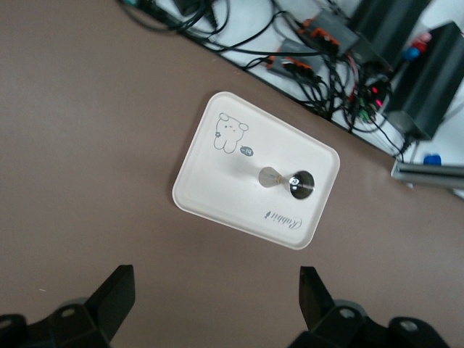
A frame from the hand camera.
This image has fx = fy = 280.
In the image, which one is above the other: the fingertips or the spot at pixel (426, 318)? The fingertips appear above the spot at pixel (426, 318) in the image.
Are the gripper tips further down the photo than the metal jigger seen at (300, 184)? Yes.
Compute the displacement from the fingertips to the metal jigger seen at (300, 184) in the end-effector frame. 11.2 centimeters right, 2.7 centimeters up and 27.4 centimeters forward in the gripper frame.
